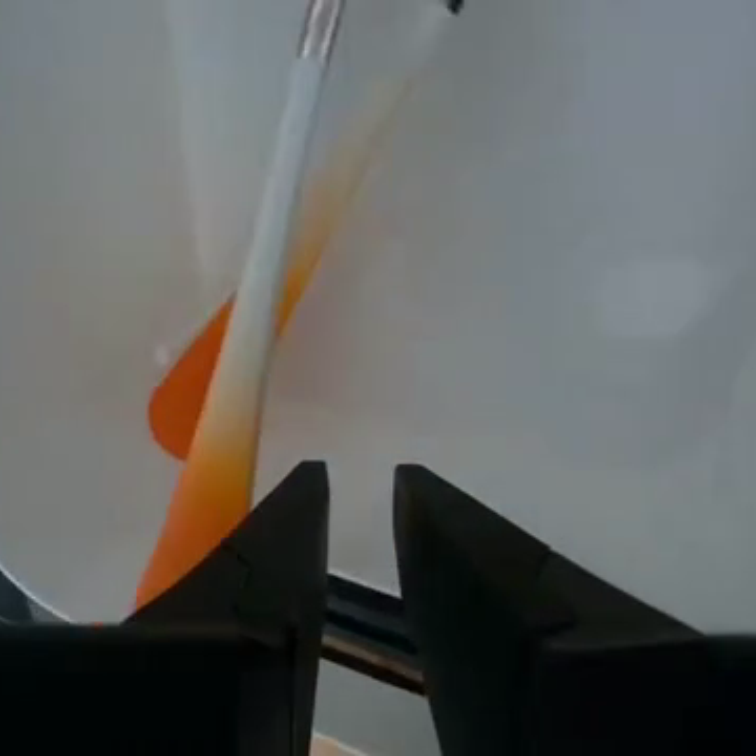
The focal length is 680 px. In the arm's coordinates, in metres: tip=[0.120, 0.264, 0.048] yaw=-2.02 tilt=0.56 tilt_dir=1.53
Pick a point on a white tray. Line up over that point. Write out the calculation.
White tray: at (639, 316)
Going straight down, the gripper lands at: (485, 351)
Gap right in the image ≈ 0.029 m
Gap up in the image ≈ 0.014 m
Image right, in the arm's axes = (cos(yaw), sin(yaw)) = (cos(-2.02), sin(-2.02)) = (-0.434, -0.901)
Image up, in the arm's axes = (-sin(yaw), cos(yaw)) = (0.901, -0.434)
Move = gap right × image right + gap up × image up = 0.029 × (-0.434, -0.901) + 0.014 × (0.901, -0.434) = (0.000, -0.032) m
Target = tip + move = (0.120, 0.264) + (0.000, -0.032) = (0.120, 0.232) m
Length of the move = √(0.000² + (-0.032)²) = 0.032 m
Lined up already (within 0.02 m)? 0.032 ≥ 0.02, so no
